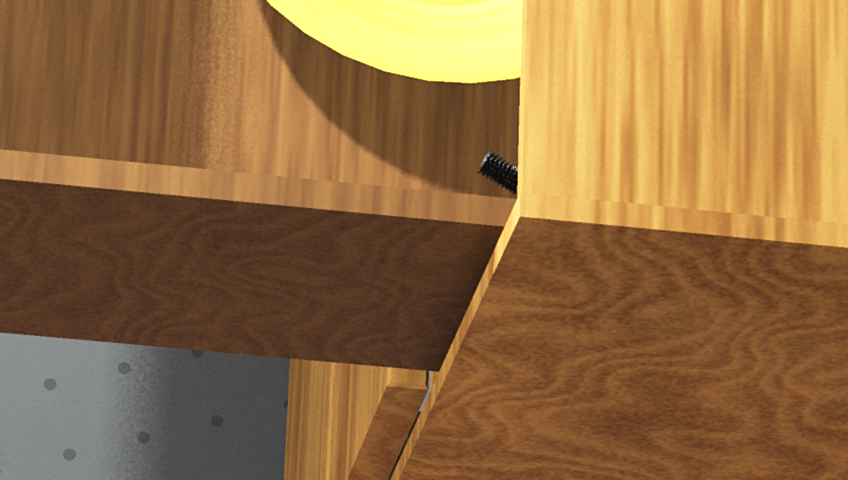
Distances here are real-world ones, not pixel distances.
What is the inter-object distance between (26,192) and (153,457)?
0.39 m

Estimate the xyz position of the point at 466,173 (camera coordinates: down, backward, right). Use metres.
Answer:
(-0.019, -1.045, 0.012)

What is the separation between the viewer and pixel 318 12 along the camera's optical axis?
1.04m

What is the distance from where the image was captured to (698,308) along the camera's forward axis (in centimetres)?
94.3

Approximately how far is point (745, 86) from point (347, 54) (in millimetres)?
154

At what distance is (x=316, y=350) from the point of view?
101.1 centimetres

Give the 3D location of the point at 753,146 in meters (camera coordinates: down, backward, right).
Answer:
(-0.023, -0.911, 0.083)

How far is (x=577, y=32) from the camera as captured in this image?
916mm

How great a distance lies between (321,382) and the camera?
1.20 meters

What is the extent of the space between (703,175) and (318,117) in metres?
0.17

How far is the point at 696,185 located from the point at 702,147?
0.035 ft

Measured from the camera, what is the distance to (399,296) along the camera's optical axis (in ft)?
3.19

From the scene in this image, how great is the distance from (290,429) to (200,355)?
51mm

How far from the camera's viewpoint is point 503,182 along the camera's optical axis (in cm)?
103.4

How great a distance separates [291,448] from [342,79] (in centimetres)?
25.6

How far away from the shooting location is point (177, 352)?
131.3cm

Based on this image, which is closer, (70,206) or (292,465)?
(70,206)

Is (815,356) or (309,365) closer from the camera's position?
(815,356)

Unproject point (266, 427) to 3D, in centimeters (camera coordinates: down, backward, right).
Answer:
(6.7, -130.7, -5.7)

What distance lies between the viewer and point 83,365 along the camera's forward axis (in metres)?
1.30
